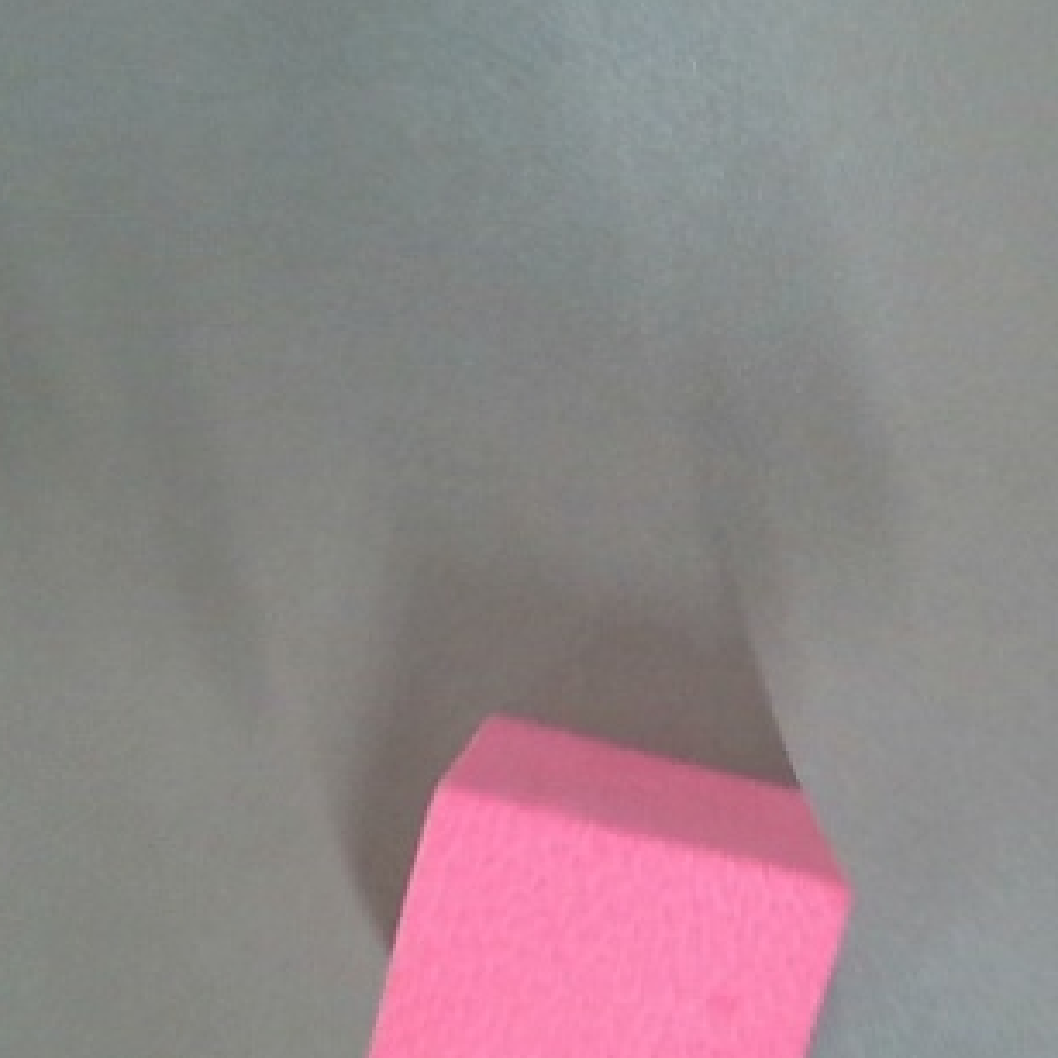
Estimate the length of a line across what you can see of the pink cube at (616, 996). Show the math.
Actual size ≈ 5.8 cm
Edge pixels: (398, 942), (805, 1044)
Size in pixels = √((805 - 398)² + (1044 - 942)²) = 420 px
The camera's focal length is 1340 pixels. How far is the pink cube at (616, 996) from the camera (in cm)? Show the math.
Depth = focal length × actual size / size in pixels = 1340 × 5.8 / 420 = 18.5 cm
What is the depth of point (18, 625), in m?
0.240
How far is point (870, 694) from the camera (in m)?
0.243
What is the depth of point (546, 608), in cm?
24.1
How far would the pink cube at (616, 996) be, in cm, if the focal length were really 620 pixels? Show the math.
Depth = focal length × actual size / size in pixels = 620 × 5.8 / 420 = 8.6 cm
